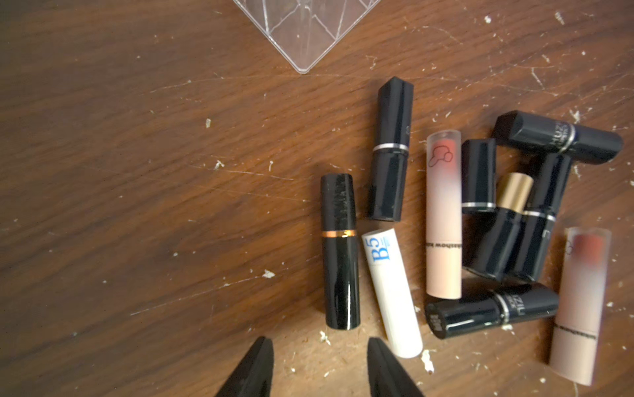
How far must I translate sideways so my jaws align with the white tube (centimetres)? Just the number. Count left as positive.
-4.2
